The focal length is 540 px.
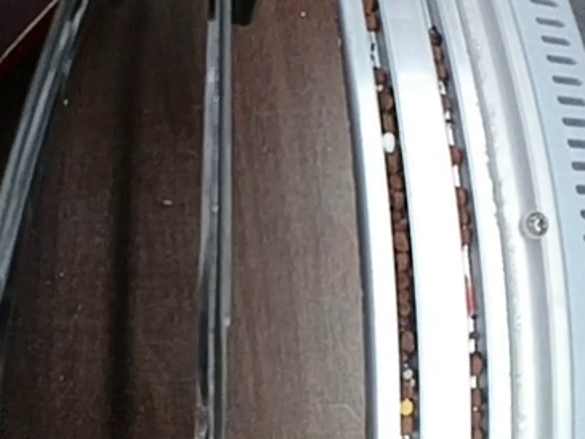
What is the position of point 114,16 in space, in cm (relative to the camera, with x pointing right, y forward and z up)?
(-7.8, 22.0, 9.1)

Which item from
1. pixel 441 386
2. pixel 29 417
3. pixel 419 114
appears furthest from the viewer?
pixel 419 114

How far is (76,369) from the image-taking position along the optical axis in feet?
0.605

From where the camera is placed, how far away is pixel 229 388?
0.191 metres

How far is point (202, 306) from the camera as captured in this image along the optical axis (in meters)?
0.194

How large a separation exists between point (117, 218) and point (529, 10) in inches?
8.68

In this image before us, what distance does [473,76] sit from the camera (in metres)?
0.232

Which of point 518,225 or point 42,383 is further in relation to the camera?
point 518,225

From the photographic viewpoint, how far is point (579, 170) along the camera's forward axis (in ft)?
0.738

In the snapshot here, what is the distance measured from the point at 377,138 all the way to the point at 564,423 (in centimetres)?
14.4

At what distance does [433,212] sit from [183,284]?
0.103m

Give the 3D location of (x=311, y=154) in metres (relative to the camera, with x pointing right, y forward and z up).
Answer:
(0.008, 0.215, 0.026)

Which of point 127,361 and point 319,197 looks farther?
point 319,197

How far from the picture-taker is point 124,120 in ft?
0.687

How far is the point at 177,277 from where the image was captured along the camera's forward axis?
0.197m

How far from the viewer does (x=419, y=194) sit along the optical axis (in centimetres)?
21.6

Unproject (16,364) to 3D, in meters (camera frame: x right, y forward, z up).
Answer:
(-0.104, 0.182, -0.056)

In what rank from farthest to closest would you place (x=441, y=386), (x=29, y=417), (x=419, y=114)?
(x=419, y=114) > (x=441, y=386) > (x=29, y=417)

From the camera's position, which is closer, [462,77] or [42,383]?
[42,383]

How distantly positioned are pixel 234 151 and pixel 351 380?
0.099 metres

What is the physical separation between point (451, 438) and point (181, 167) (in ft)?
0.494

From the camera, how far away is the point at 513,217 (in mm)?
215
